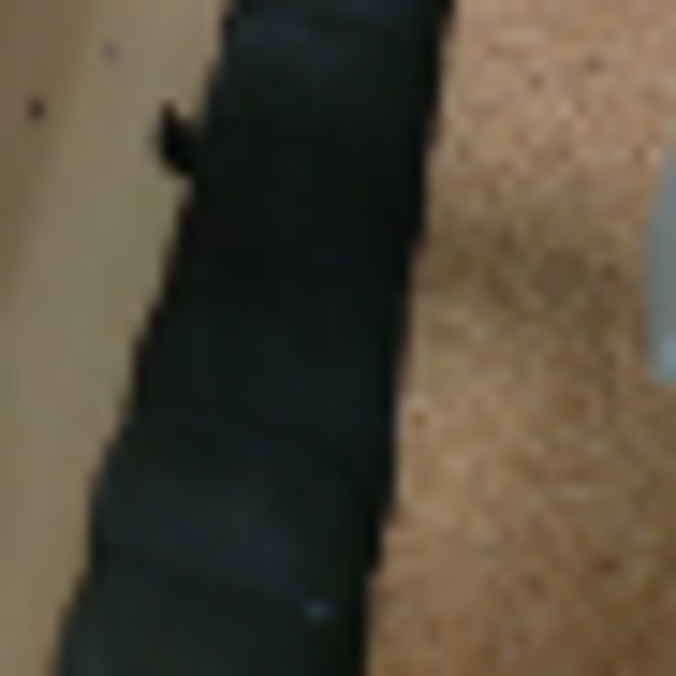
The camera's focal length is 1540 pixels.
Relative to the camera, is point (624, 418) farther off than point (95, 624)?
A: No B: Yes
B: Yes
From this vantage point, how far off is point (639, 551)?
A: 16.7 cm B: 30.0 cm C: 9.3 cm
B: 30.0 cm
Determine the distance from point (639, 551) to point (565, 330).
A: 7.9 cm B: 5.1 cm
B: 5.1 cm
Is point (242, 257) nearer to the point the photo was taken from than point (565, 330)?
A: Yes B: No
A: Yes
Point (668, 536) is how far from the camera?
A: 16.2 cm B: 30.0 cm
B: 30.0 cm
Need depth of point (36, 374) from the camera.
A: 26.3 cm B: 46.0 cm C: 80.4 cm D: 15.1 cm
A: 26.3 cm
